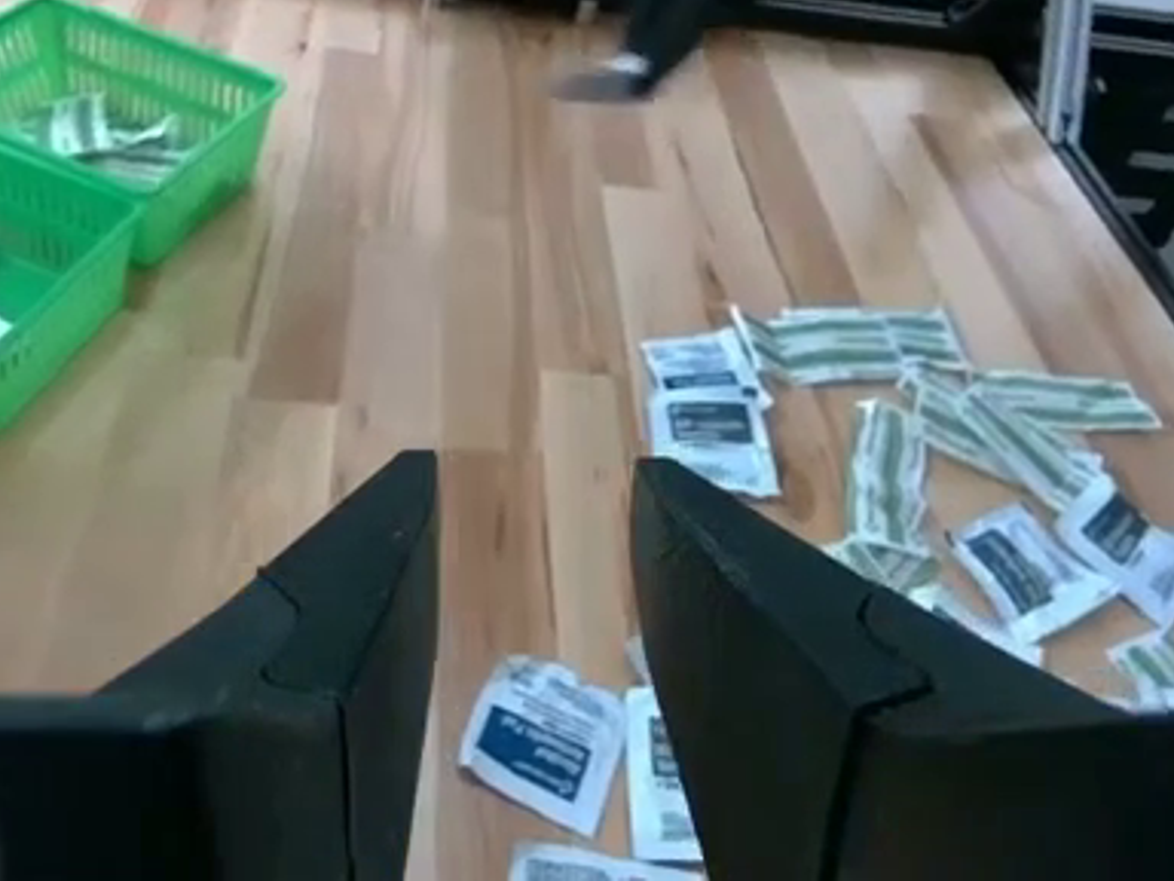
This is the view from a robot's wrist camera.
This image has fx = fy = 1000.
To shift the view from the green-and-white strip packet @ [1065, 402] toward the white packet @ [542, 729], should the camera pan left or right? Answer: left
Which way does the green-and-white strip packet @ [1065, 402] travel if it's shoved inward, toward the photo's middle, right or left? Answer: left
